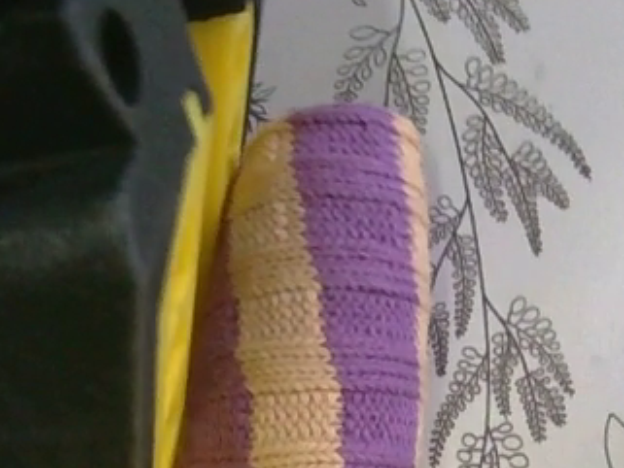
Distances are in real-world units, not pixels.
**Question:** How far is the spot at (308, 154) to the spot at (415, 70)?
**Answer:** ~4.3 centimeters

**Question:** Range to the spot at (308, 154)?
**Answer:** ~9.8 centimeters

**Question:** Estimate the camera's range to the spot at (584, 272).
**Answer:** ~11.0 centimeters

